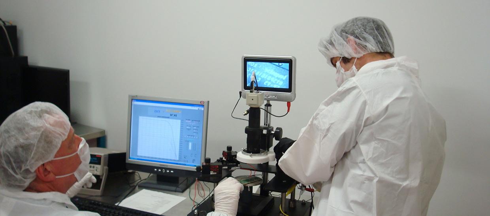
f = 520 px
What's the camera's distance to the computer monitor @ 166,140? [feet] 7.6
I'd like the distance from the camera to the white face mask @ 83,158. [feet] 6.1
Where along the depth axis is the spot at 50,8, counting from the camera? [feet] 9.7
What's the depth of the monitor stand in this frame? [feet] 7.8
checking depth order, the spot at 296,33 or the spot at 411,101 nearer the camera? spot at 411,101
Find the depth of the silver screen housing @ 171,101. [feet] 7.5
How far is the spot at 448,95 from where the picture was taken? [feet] 7.0
